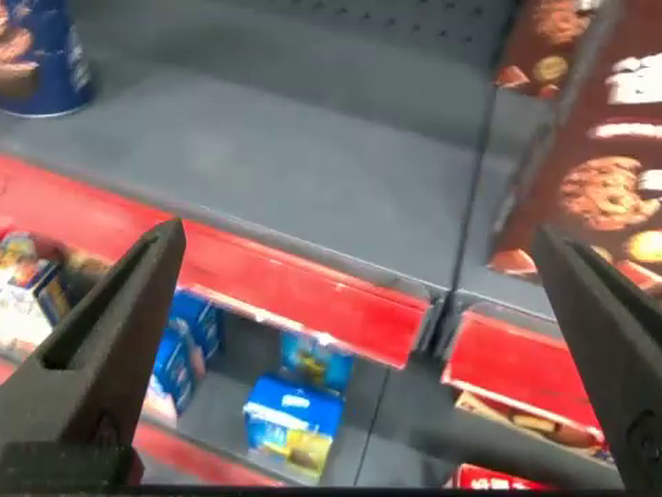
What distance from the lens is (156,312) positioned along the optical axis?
10.1cm

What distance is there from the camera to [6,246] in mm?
612

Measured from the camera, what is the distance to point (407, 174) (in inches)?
11.57

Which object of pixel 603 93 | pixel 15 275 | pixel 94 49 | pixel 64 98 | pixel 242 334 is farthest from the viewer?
pixel 242 334

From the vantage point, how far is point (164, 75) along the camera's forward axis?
349 millimetres

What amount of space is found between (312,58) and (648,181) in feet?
0.942

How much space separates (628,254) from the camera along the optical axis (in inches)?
8.08

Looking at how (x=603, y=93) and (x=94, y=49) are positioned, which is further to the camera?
(x=94, y=49)

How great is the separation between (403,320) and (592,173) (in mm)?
109

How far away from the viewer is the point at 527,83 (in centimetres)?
37.6

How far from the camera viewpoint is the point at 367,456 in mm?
557

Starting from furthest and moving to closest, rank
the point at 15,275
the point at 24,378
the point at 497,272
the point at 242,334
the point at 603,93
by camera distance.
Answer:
the point at 242,334
the point at 15,275
the point at 497,272
the point at 603,93
the point at 24,378

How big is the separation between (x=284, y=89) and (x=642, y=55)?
0.251 metres

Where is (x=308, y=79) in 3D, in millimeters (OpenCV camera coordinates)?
(-19, -137, 364)

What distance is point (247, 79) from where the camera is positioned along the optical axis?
356mm

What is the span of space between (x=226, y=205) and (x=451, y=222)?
13.2cm

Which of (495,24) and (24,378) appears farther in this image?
(495,24)

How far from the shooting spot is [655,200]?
0.184m

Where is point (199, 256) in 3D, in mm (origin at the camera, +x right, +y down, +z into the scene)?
(-74, 4, 254)

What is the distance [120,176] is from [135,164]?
1.3 cm

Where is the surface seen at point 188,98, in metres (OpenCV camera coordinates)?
(-0.105, -0.110, 0.330)

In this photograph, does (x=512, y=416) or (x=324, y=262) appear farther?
(x=512, y=416)

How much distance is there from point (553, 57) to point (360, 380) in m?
0.446
